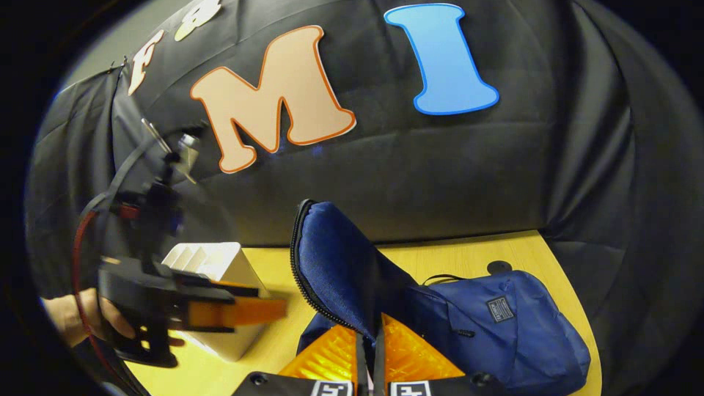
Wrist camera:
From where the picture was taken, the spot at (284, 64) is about 39.1cm away.
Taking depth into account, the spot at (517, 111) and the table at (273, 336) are 68.6cm apart.
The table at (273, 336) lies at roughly 38.1cm from the camera.
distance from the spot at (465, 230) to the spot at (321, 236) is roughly 46.2cm
